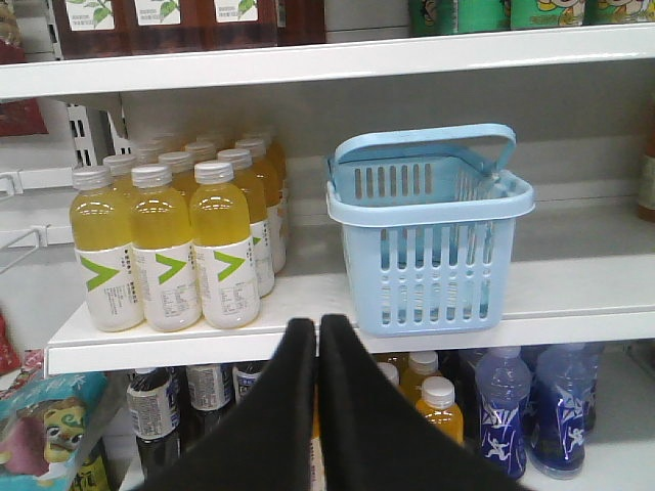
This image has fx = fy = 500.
1. How do the point at (172, 225) and the point at (436, 70) compare, which is closer to the camera?
Closer: the point at (436, 70)
2. How do the point at (569, 332) and the point at (45, 387) compare, which is closer to the camera?
Closer: the point at (569, 332)
3. How do the point at (403, 317) and the point at (444, 391) compare, which is closer to the camera?
Closer: the point at (403, 317)
4. Does the basket near (420, 266) sit beyond the 20 cm mark from the camera?
yes
5. what's the real distance the point at (436, 70) to the basket near (420, 266)
Measure in cm.
Straight line: 18.5 cm.
6. what is distance of the point at (366, 266) to the camera
Measure in cm.
49.2 cm or so.
